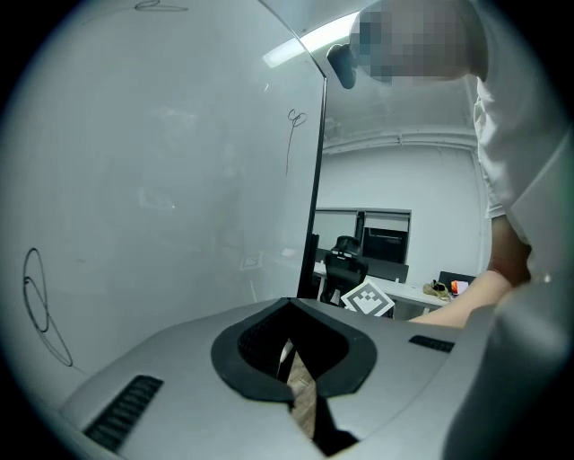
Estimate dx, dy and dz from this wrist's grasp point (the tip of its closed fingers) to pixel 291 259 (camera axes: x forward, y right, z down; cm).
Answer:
(17.6, 0.1, 1.0)

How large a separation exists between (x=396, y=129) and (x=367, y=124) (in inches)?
17.34

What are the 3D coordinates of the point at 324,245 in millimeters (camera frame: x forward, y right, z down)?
(2657, 753, 323)

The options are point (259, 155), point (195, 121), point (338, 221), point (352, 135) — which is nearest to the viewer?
point (195, 121)

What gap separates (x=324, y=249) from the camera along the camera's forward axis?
8.265 feet

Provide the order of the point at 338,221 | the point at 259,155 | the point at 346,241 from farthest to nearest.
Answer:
the point at 338,221
the point at 346,241
the point at 259,155

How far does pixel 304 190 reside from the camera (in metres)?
0.296

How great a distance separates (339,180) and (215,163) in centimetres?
264.8

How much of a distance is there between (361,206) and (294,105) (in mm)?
2295

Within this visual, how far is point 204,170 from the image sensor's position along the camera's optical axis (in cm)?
13.3

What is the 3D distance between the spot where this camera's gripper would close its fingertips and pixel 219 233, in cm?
11.6

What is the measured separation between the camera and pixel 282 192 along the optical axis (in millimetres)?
242

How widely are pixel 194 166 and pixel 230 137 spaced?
0.064 m

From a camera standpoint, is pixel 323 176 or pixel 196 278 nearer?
pixel 196 278

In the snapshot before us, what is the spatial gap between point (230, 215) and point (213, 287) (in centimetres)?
9.8

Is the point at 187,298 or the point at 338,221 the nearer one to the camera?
the point at 187,298

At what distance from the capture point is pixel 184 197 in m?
0.121

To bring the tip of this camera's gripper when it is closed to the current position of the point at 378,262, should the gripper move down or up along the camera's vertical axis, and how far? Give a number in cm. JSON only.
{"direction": "down", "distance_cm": 43.2}

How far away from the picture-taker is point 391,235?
1.905 m

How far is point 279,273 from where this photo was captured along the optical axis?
0.261 metres

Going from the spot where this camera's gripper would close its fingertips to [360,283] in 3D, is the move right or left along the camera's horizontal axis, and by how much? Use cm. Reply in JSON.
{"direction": "right", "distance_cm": 74.8}

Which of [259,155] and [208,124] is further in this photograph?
[259,155]

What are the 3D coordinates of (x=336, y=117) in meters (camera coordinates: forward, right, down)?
(1.689, 0.783, -1.767)

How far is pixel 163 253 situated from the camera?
0.110 m

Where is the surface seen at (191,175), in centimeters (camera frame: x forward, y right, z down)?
(12.3, -10.3, -5.9)

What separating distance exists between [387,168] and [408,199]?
24.28 inches

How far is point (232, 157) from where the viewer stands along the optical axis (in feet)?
0.516
